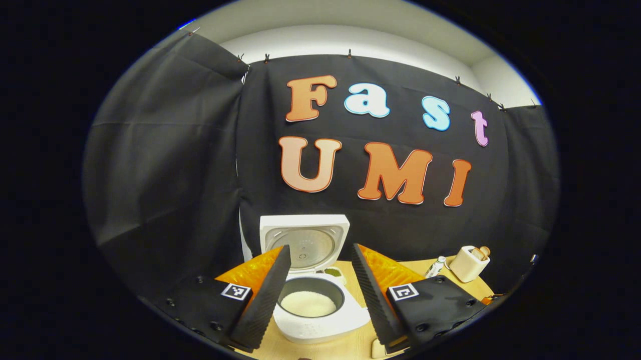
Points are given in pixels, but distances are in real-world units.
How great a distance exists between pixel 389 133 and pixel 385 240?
0.629m

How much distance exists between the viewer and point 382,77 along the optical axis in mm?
640

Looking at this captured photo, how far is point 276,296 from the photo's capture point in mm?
86

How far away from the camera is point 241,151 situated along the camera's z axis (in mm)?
803

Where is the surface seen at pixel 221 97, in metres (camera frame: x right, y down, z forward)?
(-0.520, -0.497, 0.587)

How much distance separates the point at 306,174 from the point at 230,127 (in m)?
0.518

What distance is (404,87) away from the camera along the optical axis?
0.627 metres

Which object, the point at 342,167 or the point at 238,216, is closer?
the point at 342,167

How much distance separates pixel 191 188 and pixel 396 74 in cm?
120.9

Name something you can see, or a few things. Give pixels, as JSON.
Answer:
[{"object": "white rice cooker", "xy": [320, 320]}]

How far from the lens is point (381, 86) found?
0.652 meters

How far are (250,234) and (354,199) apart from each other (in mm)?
704

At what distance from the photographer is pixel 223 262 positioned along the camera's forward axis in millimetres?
690

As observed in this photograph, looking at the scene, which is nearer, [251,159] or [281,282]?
[281,282]

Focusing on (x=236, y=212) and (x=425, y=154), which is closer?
(x=425, y=154)

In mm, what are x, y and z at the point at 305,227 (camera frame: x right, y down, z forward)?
(-39, 121, 362)

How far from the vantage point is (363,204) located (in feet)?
2.489

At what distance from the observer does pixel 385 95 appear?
25.80 inches
